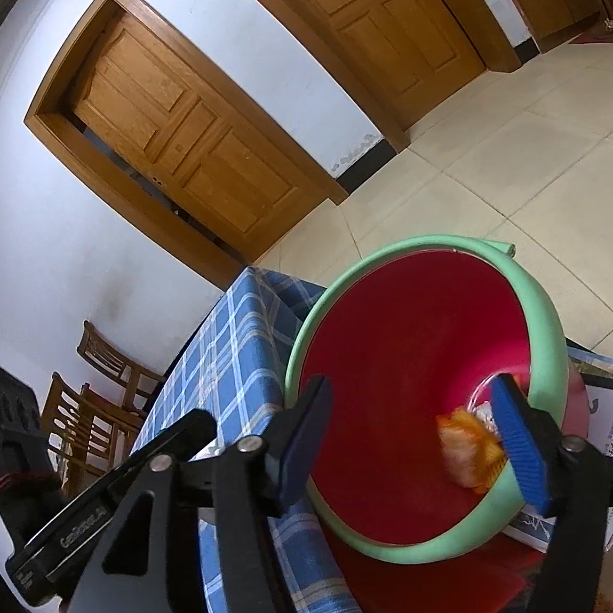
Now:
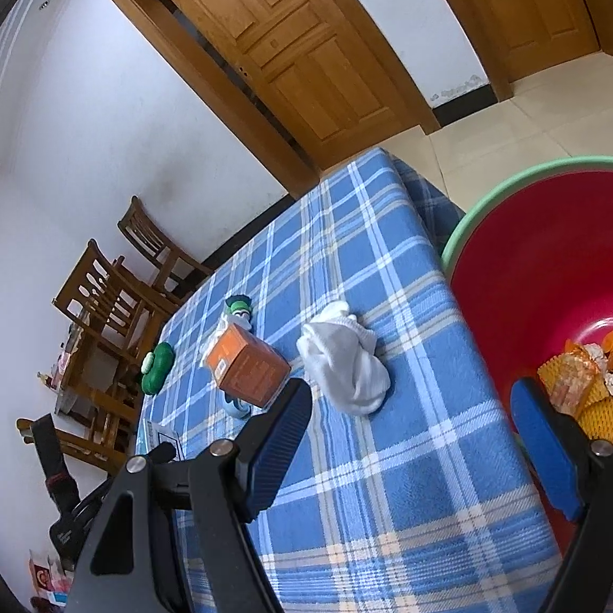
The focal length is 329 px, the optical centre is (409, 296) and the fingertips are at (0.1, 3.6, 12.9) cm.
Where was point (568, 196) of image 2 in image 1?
[391, 285]
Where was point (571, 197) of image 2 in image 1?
[394, 285]
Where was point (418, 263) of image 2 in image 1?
[257, 396]
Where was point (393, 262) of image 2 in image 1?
[244, 396]
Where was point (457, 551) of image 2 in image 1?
out of view
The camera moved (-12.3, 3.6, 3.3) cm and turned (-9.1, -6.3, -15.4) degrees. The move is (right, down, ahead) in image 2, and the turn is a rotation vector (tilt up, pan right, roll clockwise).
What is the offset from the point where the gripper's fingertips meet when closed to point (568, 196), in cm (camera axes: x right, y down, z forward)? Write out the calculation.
Match in image 1: (391, 285)
Lens distortion: too large to triangulate
Depth ≈ 26.9 cm
Right of the camera ≈ 14.8 cm
Down from the camera ≈ -9.3 cm
Offset = (right, down, depth) - fingertips = (14.8, -9.3, 26.9) - (0.1, 3.6, 12.9) = (14.7, -12.9, 14.0) cm
Between the fingers? no
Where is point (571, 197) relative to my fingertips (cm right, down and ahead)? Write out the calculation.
Match in image 1: (394, 285)
Lens distortion: too large to triangulate
Depth ≈ 26.9 cm
Right of the camera ≈ 15.1 cm
Down from the camera ≈ -9.3 cm
Offset = (right, down, depth) - fingertips = (15.1, -9.3, 26.9) - (0.1, 3.6, 12.9) = (15.0, -12.9, 14.0) cm
Between the fingers? no
